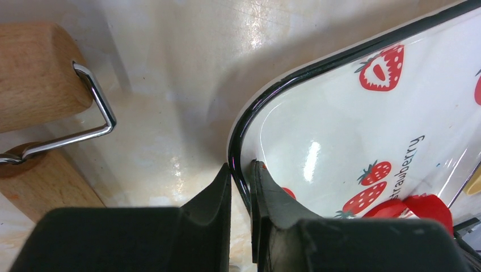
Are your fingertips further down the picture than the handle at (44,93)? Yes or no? yes
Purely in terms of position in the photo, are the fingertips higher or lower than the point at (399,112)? lower
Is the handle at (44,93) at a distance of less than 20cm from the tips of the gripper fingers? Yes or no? yes
